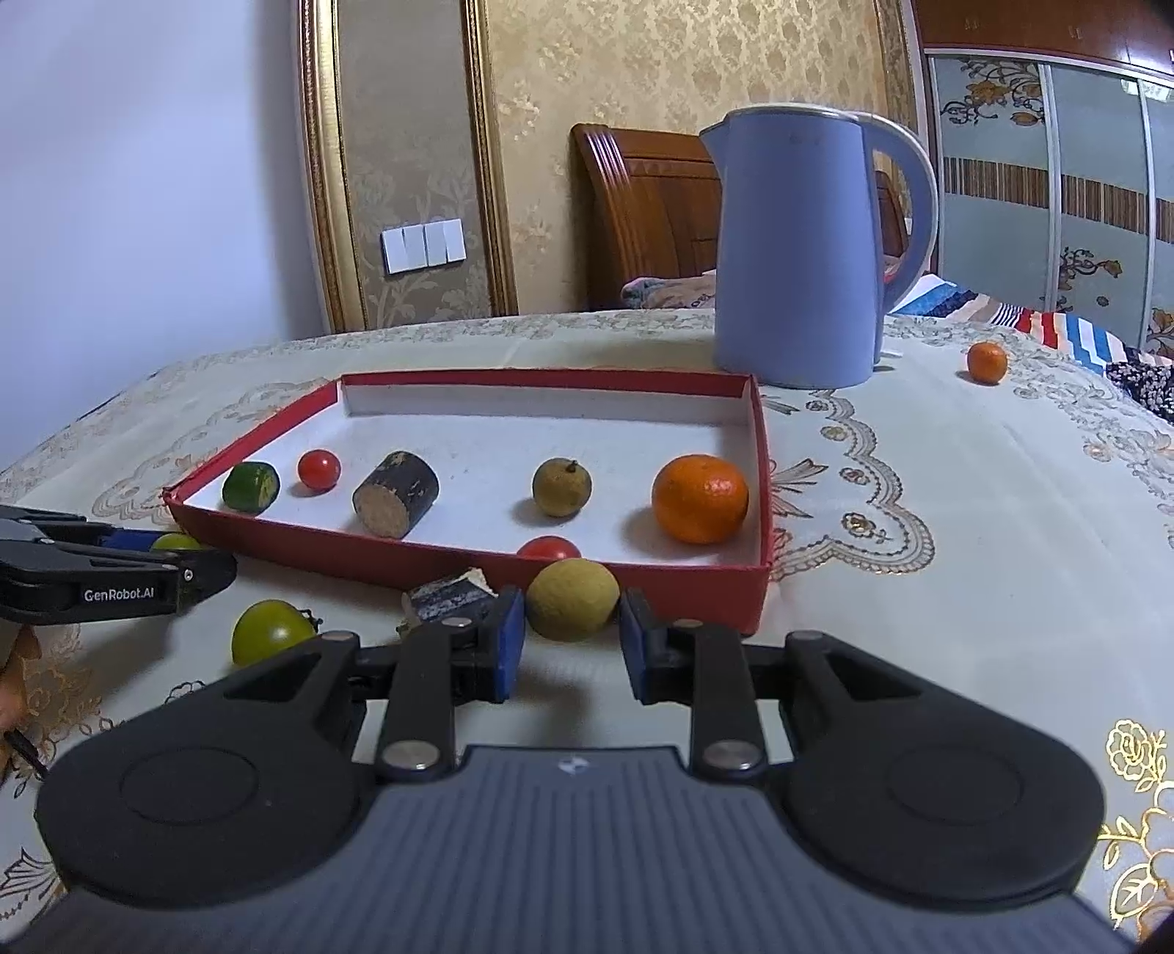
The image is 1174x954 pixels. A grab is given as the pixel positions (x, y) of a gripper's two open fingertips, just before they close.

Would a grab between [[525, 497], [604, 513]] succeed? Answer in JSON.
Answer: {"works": true}

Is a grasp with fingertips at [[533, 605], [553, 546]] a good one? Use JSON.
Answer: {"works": false, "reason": "misses"}

